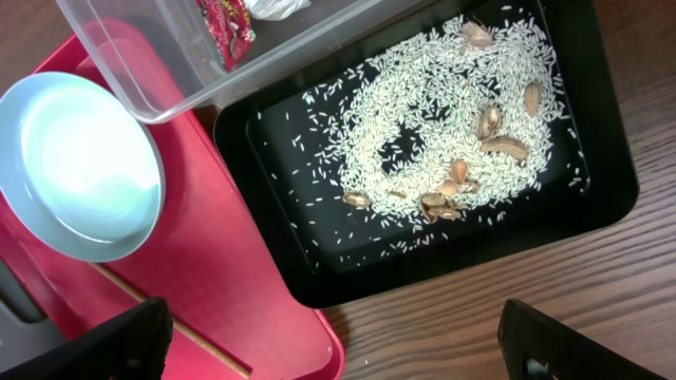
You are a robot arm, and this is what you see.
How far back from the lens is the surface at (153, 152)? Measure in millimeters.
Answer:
305
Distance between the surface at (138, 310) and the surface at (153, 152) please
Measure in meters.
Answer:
0.26
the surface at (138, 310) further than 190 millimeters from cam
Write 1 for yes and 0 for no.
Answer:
0
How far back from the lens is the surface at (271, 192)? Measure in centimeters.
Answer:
31
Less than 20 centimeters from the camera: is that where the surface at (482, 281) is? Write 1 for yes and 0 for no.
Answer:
0
